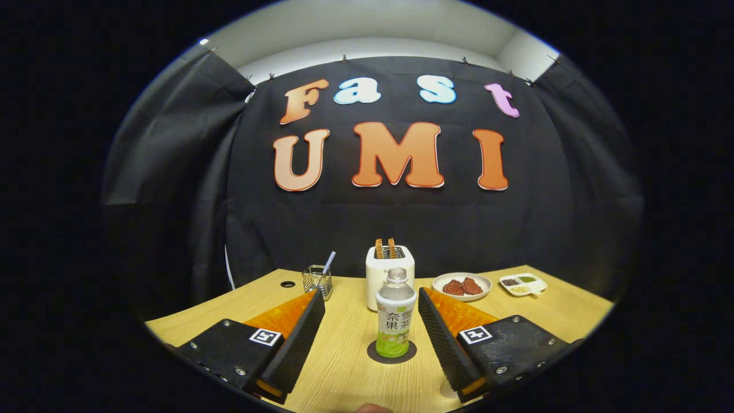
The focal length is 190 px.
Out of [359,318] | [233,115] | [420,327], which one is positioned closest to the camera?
[420,327]

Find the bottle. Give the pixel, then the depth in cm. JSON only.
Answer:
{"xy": [396, 320], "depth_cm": 19.8}

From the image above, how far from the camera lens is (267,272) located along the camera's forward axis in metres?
0.742

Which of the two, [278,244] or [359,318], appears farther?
[278,244]

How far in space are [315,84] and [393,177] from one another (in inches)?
29.21

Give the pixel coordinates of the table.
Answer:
(343, 367)

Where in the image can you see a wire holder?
[317,279]

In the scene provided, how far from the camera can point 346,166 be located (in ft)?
2.256

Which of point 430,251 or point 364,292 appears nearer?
point 364,292

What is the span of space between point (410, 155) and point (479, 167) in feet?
0.916

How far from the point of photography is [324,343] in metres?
0.252

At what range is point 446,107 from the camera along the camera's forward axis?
0.646m

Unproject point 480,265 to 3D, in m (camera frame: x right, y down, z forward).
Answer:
(0.428, 0.235, 0.628)

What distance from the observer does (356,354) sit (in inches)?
8.74

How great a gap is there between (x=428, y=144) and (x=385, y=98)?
32.4 cm

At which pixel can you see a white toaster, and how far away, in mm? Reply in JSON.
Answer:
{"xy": [376, 274], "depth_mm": 401}

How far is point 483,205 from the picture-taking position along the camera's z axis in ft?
2.062

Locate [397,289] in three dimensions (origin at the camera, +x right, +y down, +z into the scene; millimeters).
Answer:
(30, 104, 207)

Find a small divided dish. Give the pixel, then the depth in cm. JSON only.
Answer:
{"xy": [522, 283], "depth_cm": 38.7}

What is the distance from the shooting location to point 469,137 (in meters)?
0.635

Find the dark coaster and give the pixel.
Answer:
(391, 360)

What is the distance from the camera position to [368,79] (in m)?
0.693

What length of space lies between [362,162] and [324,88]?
549 mm
